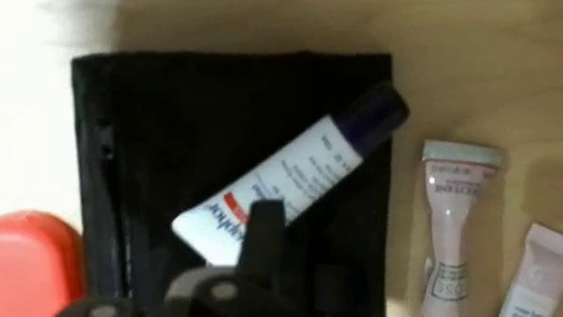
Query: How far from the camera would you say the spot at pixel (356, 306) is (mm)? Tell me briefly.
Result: The depth of the spot at pixel (356, 306) is 239 mm.
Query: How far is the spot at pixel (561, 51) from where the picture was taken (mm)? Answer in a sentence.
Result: In camera coordinates, the spot at pixel (561, 51) has a depth of 228 mm.
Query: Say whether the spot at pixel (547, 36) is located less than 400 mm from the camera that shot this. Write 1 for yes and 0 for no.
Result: 1
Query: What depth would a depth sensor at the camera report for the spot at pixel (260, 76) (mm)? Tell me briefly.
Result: The spot at pixel (260, 76) sits 221 mm from the camera.
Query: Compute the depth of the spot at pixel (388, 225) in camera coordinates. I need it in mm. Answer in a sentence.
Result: Relative to the camera, the spot at pixel (388, 225) sits at a depth of 242 mm.
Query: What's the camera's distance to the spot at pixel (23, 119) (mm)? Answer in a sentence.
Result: Measured from the camera, the spot at pixel (23, 119) is 235 mm away.
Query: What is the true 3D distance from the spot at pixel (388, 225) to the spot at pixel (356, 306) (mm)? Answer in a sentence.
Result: The straight-line distance between the spot at pixel (388, 225) and the spot at pixel (356, 306) is 31 mm.
